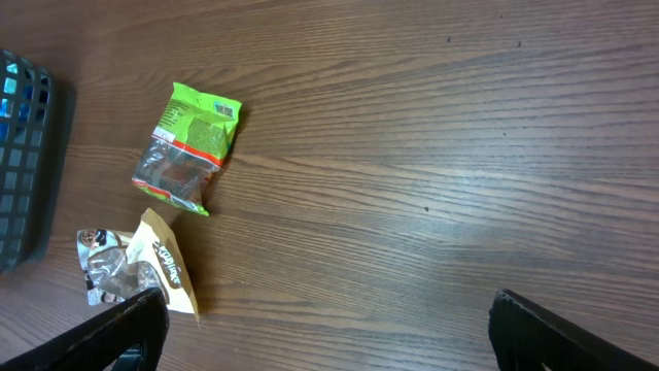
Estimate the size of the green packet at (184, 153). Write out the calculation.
True size ≈ 15.4 cm
Edge pixels: (168, 202), (204, 93)
Size in pixels = √((204 - 168)² + (202 - 93)²) = 115 px
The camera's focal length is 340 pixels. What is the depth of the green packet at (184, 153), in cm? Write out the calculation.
Distance from the camera = focal length · true size / size in pixels = 340 · 15.4 / 115 = 45.5 cm
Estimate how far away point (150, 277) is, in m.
0.417
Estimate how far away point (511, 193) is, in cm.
31.5
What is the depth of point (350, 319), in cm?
36.4
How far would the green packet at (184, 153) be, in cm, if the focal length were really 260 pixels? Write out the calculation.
Distance from the camera = focal length · true size / size in pixels = 260 · 15.4 / 115 = 34.8 cm
